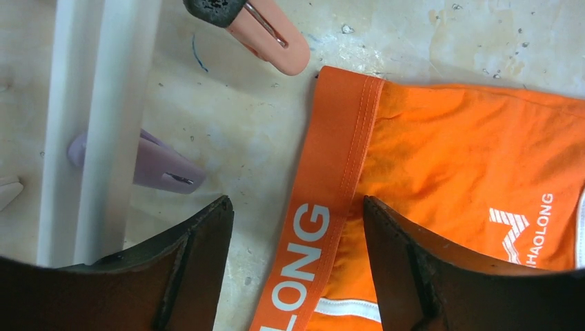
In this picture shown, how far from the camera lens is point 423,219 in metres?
0.157

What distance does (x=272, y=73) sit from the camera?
0.477ft

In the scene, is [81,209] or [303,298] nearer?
[81,209]

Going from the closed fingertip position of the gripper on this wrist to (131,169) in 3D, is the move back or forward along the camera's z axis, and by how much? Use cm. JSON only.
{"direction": "back", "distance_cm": 7.3}

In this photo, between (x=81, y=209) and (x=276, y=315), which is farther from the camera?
(x=276, y=315)

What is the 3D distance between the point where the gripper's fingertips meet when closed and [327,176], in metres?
0.020

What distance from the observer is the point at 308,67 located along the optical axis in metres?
0.146

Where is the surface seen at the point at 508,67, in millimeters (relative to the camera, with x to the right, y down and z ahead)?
(110, -51, 154)

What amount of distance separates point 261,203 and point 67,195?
0.305ft

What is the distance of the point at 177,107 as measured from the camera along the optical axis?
0.144 m

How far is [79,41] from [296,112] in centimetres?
9.7

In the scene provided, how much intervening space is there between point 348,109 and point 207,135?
0.070m

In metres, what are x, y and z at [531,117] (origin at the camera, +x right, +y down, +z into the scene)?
(0.123, -0.025, 0.155)

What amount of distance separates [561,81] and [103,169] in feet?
0.695

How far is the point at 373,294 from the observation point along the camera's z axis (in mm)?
165

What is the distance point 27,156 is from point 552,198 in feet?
0.904

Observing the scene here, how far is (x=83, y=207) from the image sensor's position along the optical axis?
7.2 centimetres

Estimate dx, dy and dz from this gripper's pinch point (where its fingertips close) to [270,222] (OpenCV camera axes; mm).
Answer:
(-14, 11, 9)

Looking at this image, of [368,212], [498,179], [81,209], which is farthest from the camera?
[498,179]

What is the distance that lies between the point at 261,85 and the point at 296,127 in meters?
0.027

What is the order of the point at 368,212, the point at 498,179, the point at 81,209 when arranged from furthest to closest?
the point at 498,179
the point at 368,212
the point at 81,209

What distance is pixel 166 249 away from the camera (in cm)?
8.3

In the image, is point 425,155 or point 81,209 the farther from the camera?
point 425,155

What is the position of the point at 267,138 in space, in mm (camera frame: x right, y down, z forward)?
(-15, -13, 151)

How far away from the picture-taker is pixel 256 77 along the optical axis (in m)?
0.145

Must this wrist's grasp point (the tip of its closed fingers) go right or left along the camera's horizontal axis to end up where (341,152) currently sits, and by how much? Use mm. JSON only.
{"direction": "right", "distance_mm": 22}

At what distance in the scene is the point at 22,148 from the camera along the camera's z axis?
142 millimetres
